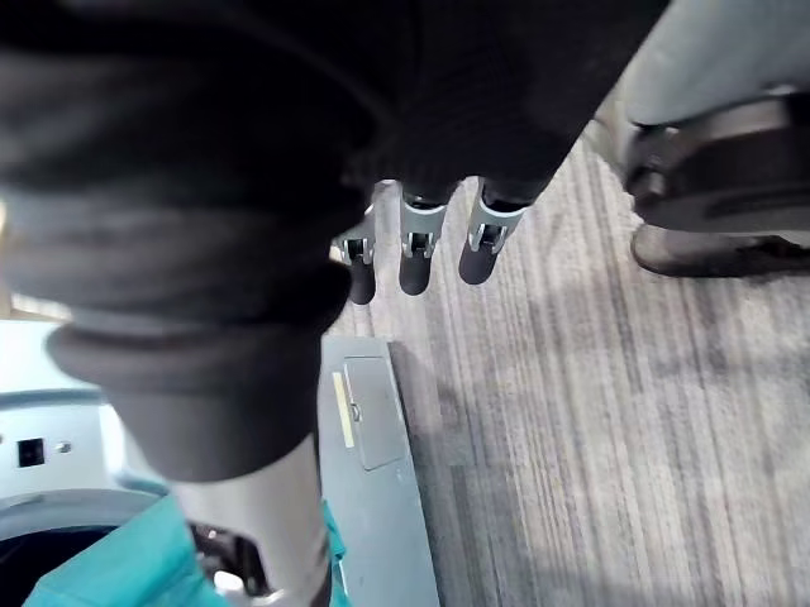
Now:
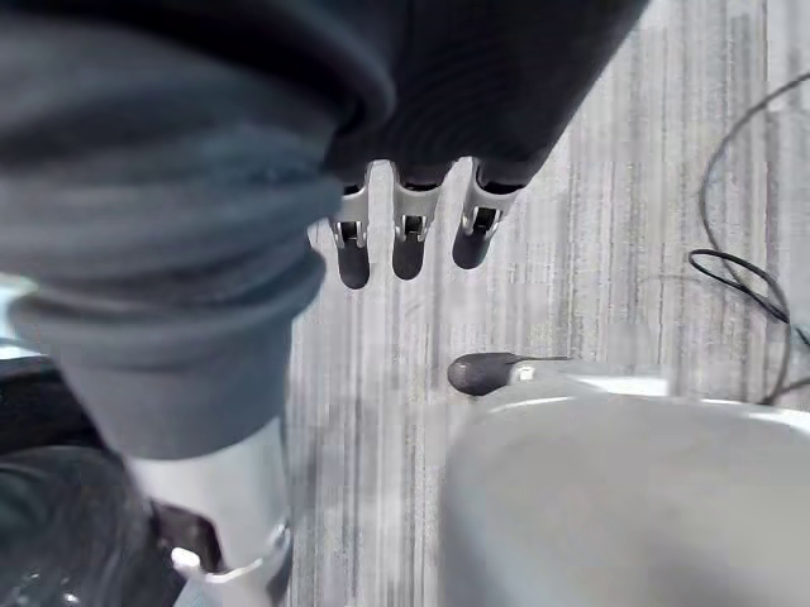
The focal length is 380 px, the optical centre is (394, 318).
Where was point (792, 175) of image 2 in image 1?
out of view
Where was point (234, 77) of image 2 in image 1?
on the gripper
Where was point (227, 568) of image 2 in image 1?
on the gripper
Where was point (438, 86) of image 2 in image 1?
on the gripper
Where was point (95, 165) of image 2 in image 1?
on the gripper
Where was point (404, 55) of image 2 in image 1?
on the gripper
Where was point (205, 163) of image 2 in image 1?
on the gripper
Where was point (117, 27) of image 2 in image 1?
on the gripper
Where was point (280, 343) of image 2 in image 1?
on the gripper
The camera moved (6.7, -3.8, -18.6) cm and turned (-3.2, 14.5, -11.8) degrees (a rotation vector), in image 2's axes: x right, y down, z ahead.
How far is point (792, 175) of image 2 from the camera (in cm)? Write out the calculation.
Match in image 1: out of view, so can't triangulate
Estimated depth ~ 49.9 cm
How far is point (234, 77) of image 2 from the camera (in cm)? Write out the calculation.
Match in image 1: it moves with the camera, so can't triangulate
Estimated depth ~ 3.6 cm
